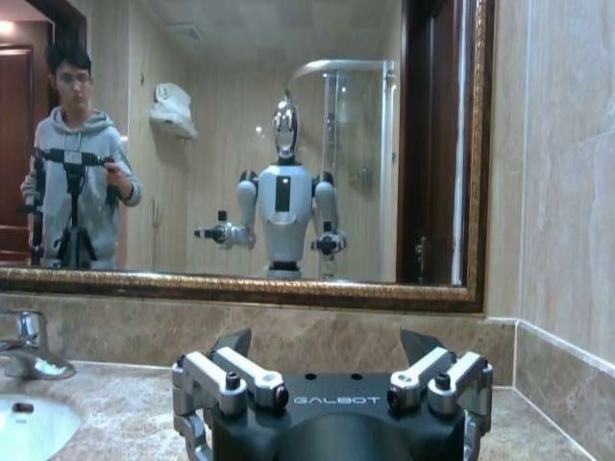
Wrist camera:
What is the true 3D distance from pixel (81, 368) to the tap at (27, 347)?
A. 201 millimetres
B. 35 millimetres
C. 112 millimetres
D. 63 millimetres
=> C
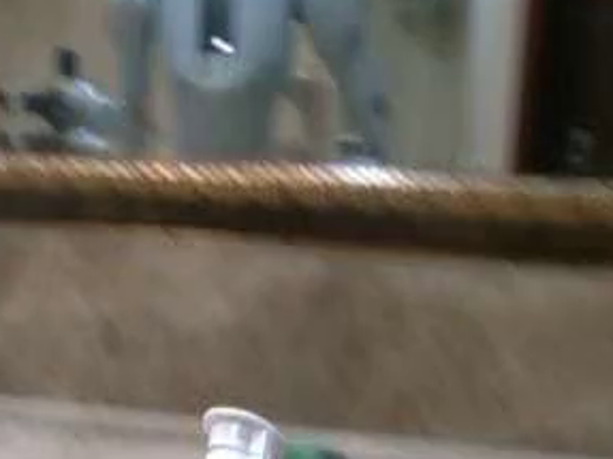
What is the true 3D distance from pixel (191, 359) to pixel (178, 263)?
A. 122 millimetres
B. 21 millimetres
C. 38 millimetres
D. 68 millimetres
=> D
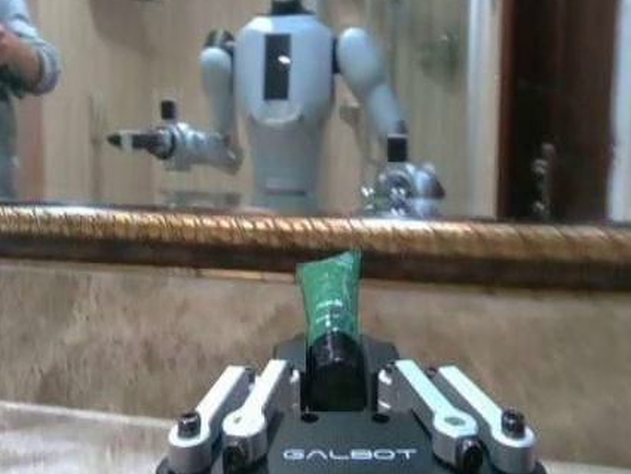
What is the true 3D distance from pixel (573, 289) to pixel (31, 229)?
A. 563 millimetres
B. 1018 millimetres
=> A
